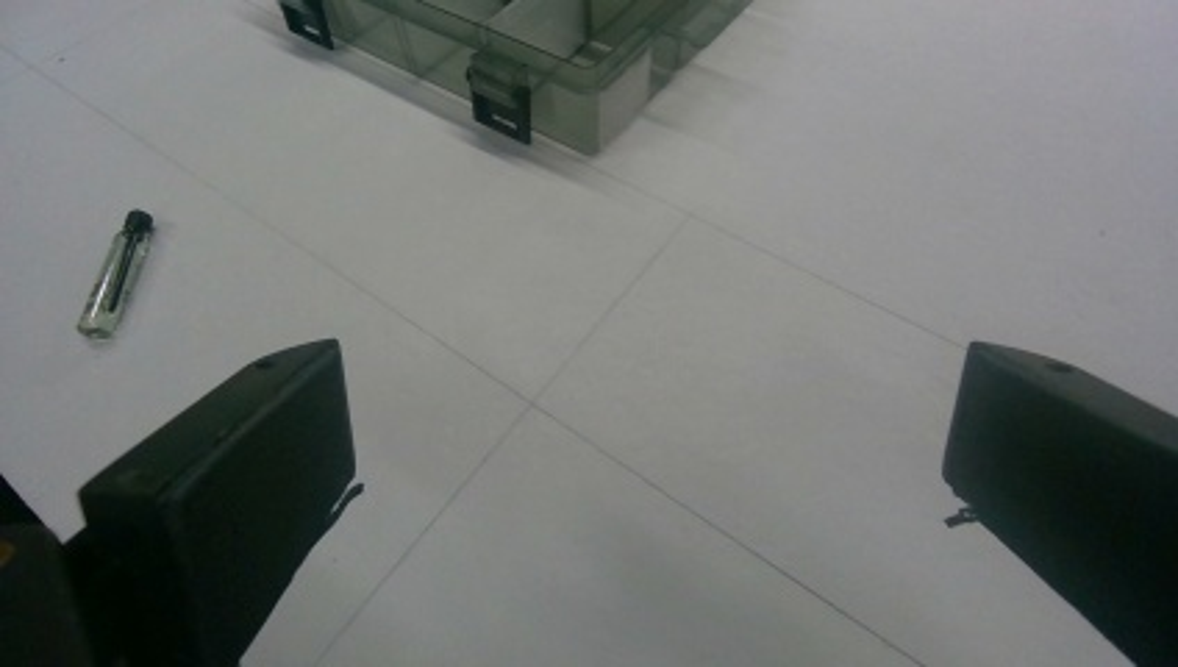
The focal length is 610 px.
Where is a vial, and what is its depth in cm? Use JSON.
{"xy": [115, 276], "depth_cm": 20.8}
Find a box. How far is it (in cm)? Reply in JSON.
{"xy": [557, 65], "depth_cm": 20.6}
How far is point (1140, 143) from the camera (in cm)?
23.6
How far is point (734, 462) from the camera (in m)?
0.174
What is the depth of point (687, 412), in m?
0.183
